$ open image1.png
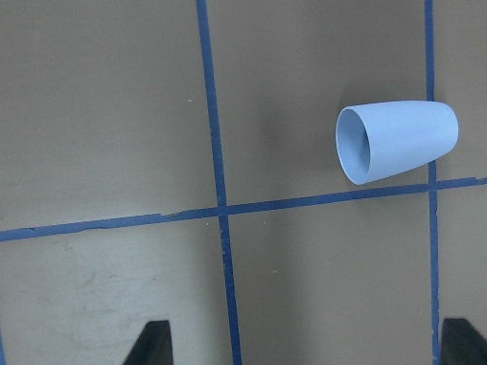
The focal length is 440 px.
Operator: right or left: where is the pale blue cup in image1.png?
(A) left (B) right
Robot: (B) right
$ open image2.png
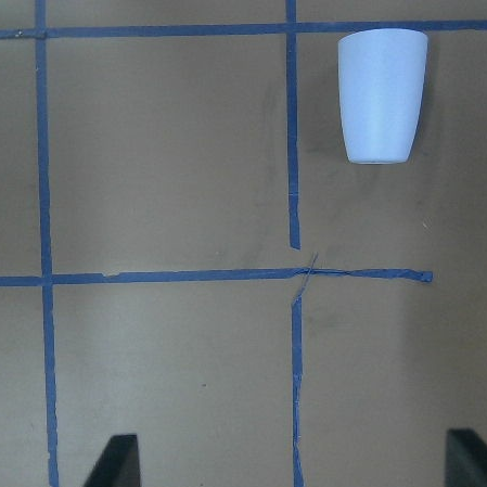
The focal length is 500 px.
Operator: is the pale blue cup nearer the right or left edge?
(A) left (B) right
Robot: (B) right
